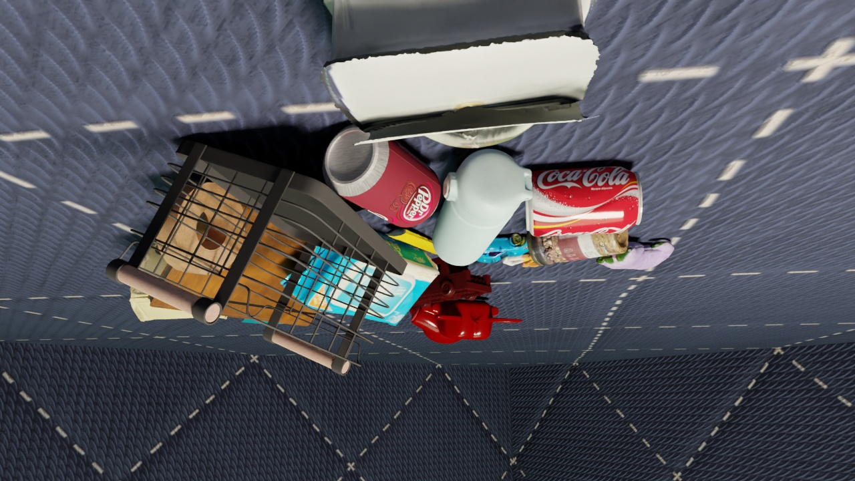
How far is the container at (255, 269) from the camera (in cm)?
57.0
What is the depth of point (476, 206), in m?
0.59
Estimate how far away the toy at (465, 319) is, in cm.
109.6
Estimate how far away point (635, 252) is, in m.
0.83
